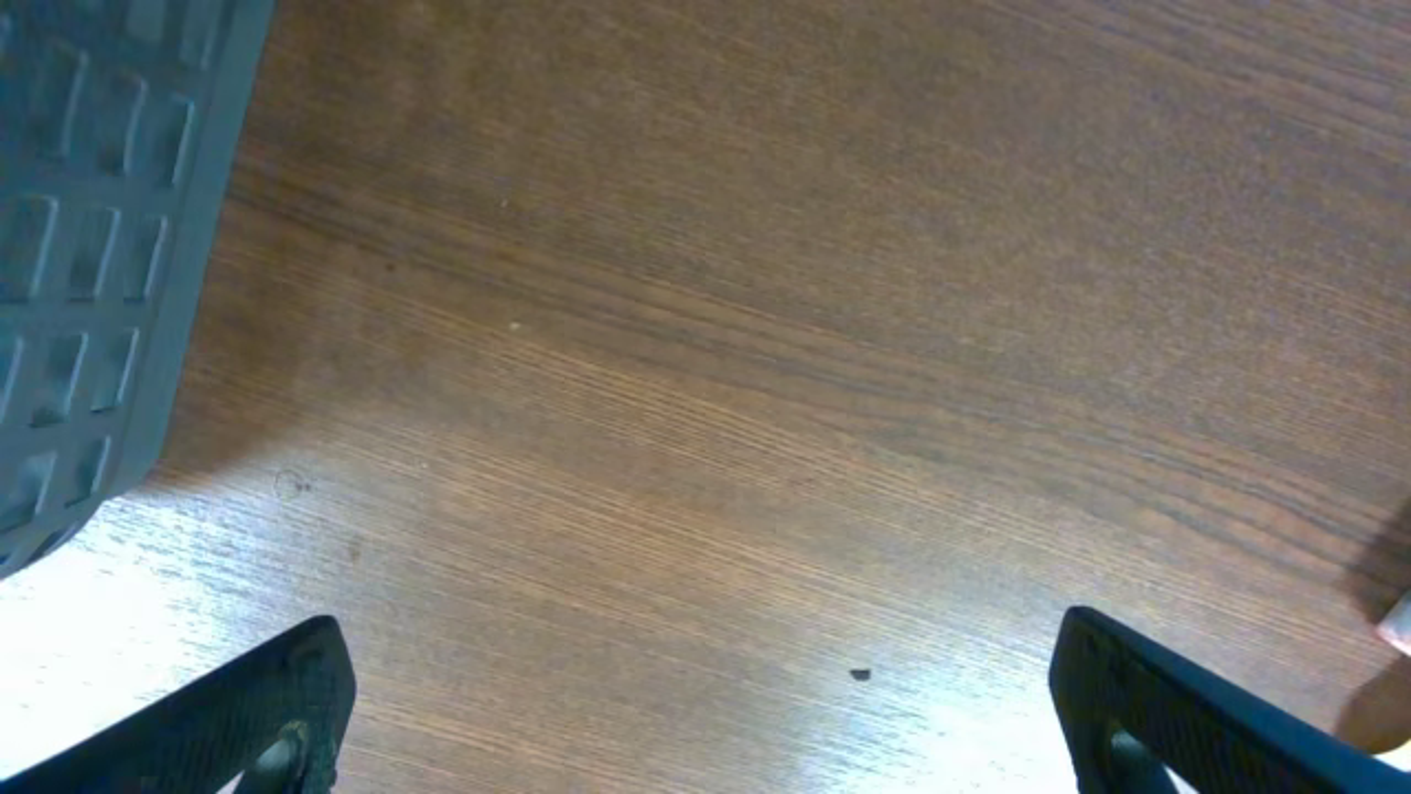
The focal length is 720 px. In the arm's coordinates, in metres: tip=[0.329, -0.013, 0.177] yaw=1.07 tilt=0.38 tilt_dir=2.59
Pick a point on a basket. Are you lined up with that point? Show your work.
Basket: pixel (89, 265)
Spot straight below the gripper: (693, 448)
Error right in the picture ≈ -0.173 m
Error up in the picture ≈ 0.062 m
Picture right, in the arm's axes = (cos(yaw), sin(yaw)) = (cos(1.07), sin(1.07)) = (0.480, 0.877)
Picture up, in the arm's axes = (-sin(yaw), cos(yaw)) = (-0.877, 0.480)
Move = error right × picture right + error up × picture up = -0.173 × (0.480, 0.877) + 0.062 × (-0.877, 0.480) = (-0.137, -0.122) m
Target = tip + move = (0.329, -0.013) + (-0.137, -0.122) = (0.192, -0.135) m
Length of the move = √((-0.137)² + (-0.122)²) = 0.183 m
Lined up (within 0.02 m)? 0.183 ≥ 0.02, so no
